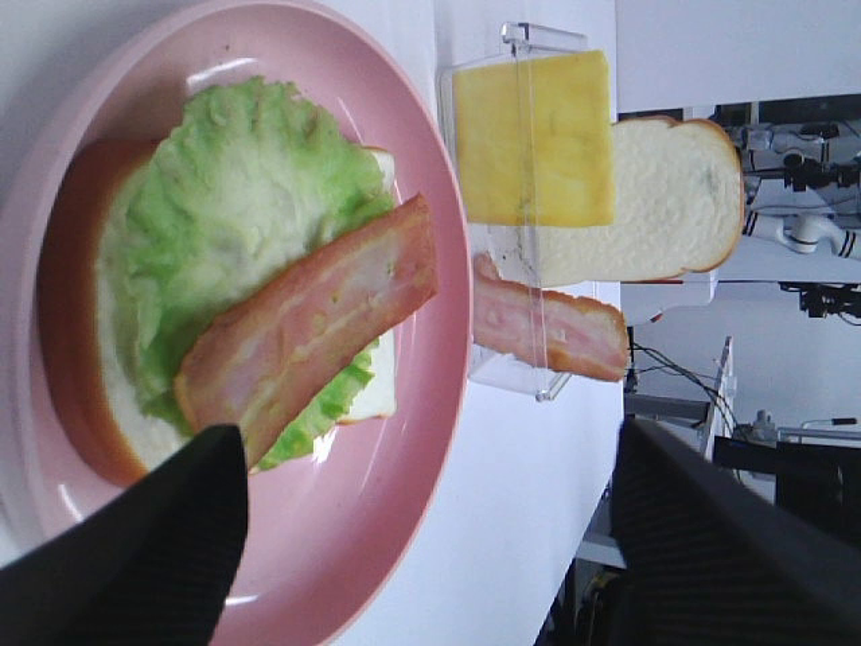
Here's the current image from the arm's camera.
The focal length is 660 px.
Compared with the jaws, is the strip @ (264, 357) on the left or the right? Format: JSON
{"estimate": "left"}
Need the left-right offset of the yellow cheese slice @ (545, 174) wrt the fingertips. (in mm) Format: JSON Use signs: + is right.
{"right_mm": 61}
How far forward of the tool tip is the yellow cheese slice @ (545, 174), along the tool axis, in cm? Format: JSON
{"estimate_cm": 22.2}
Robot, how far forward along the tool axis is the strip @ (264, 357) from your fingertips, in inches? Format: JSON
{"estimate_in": 2.8}
